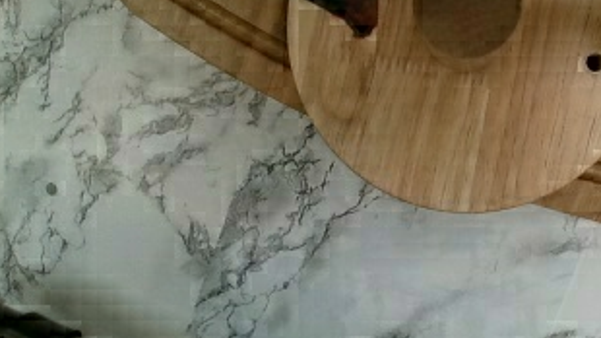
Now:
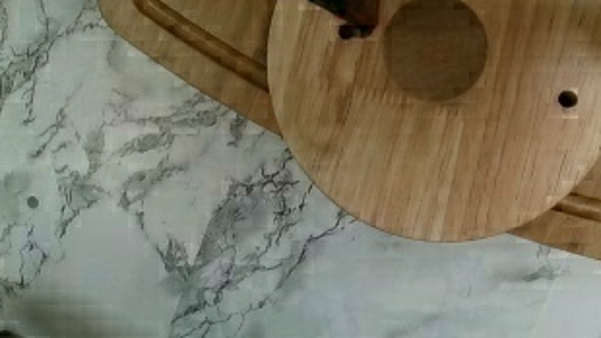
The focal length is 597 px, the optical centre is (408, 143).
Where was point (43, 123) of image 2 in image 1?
[60, 108]
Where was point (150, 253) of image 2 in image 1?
[171, 237]
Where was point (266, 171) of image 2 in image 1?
[287, 150]
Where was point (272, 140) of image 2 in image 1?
[292, 118]
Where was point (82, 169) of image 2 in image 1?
[100, 154]
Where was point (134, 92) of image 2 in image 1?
[150, 73]
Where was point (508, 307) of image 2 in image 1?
[536, 281]
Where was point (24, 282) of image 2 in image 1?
[45, 270]
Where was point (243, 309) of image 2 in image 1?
[267, 291]
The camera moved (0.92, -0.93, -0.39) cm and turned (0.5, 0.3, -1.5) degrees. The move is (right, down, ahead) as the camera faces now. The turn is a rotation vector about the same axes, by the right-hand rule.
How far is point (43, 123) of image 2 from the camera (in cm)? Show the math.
In image 1: (60, 108)
Lens distortion: small
Without the rotation = (60, 108) rotated by (-0.5, -0.3, 1.5) degrees = (57, 104)
Parallax in y = 104 - 123 = -19 px
Pixels from centre = 104 - 143 = -39 px
Depth = (focal length * move down - pixels from centre * move ahead) / parallax = (597 * (-0.93) - (-39) * (-0.39)) / (-19) = (-555.21 - 15.21) / (-19) = -570.42 / (-19) = 30.0 cm
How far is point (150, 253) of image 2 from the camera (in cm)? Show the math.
In image 1: (171, 237)
Lens distortion: small
Without the rotation = (171, 237) rotated by (-0.5, -0.3, 1.5) degrees = (165, 236)
Parallax in y = 236 - 253 = -17 px
Pixels from centre = 236 - 143 = 93 px
Depth = (focal length * move down - pixels from centre * move ahead) / parallax = (597 * (-0.93) - 93 * (-0.39)) / (-17) = (-555.21 - (-36.27)) / (-17) = -518.94 / (-17) = 30.5 cm
